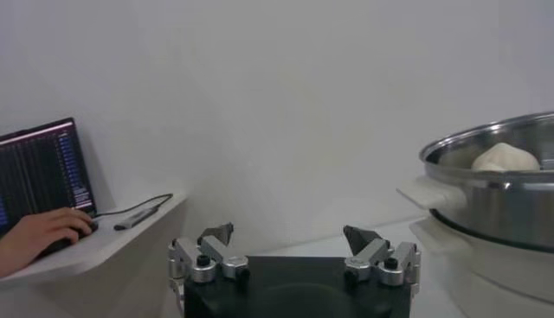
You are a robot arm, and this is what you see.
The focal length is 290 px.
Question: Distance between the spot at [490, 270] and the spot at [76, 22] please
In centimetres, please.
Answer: 93.8

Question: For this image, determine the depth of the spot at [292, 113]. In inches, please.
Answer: 26.5

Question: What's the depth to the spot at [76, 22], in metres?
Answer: 0.690

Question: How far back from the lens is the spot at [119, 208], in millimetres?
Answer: 756

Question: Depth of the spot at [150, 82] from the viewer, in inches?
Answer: 27.4

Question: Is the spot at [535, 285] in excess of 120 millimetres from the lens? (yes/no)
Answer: Yes

